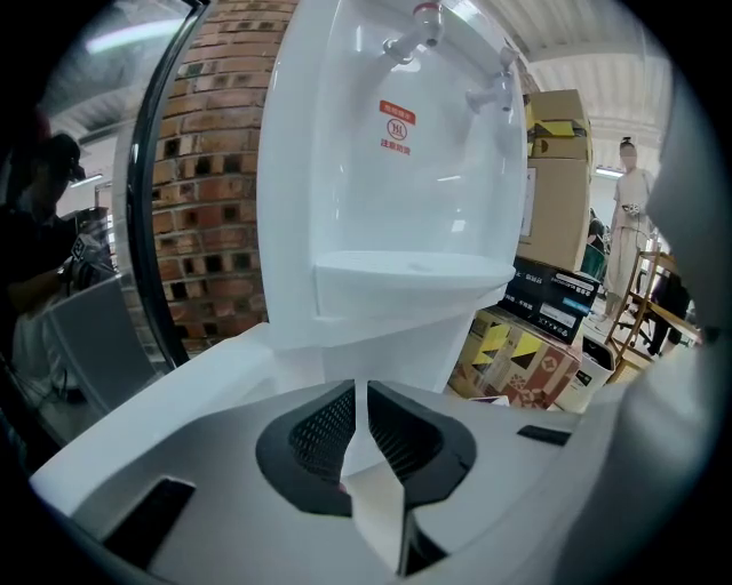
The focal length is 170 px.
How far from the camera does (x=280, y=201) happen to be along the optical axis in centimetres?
7.7

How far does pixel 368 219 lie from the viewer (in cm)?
12.9

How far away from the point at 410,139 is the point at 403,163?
0.024 meters

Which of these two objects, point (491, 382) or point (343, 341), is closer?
point (343, 341)

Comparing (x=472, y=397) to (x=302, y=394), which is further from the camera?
(x=472, y=397)

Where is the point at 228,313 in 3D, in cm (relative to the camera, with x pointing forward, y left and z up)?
(41.2, 39.2, -7.1)

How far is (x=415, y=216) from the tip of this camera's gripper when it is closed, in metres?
0.130

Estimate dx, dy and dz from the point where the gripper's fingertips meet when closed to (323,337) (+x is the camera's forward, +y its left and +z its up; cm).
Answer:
(0.2, 3.7, 2.0)

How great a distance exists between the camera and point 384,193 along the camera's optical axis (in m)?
0.127

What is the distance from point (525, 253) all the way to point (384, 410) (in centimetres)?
42.1

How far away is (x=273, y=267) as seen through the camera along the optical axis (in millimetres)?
88

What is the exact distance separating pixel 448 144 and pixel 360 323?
18.9cm

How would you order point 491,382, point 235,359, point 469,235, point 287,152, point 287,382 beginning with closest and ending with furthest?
1. point 287,152
2. point 235,359
3. point 287,382
4. point 469,235
5. point 491,382

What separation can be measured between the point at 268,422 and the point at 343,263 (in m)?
0.088

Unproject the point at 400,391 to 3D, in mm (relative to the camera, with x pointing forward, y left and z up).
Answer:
(85, -19, -56)

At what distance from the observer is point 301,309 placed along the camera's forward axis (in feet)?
0.333

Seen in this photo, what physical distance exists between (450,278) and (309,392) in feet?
0.368

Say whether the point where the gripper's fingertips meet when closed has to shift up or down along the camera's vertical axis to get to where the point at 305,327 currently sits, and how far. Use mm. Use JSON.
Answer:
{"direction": "up", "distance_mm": 28}

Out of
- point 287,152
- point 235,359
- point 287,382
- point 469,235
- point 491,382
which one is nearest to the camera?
point 287,152

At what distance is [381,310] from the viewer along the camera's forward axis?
114 mm

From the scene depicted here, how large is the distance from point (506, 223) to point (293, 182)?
24.1cm

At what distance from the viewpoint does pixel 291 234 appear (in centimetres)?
8.5

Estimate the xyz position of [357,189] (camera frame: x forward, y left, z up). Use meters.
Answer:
(0.116, 0.006, 0.073)

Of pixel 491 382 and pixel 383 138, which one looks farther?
pixel 491 382

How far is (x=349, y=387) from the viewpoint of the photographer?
0.303 feet

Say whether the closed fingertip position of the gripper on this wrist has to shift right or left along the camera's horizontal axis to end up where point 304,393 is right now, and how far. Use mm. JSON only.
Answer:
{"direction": "left", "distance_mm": 42}

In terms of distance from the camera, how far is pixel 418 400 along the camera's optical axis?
7.4cm
